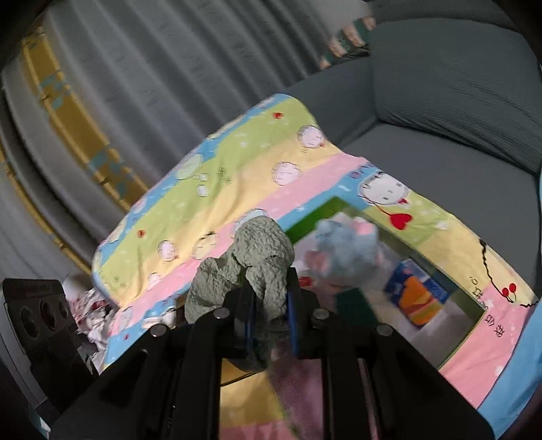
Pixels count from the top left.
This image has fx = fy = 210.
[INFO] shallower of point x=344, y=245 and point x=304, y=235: point x=344, y=245
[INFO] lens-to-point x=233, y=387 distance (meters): 0.24
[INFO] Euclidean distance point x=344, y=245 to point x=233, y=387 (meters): 0.26
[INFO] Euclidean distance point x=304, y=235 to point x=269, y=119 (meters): 0.38
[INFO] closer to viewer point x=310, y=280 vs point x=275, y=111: point x=310, y=280
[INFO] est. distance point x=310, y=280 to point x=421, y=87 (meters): 0.53
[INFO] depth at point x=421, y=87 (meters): 0.34
